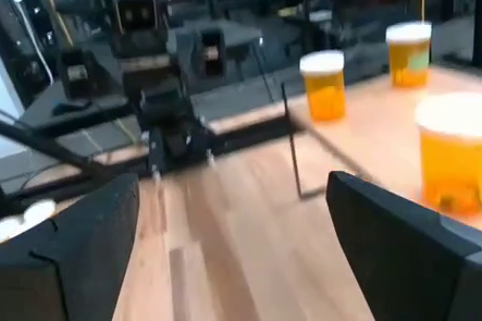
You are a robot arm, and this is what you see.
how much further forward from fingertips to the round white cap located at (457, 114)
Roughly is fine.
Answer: Looks like 0.10 m.
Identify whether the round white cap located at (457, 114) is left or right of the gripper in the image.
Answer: Right, as far as I can tell.
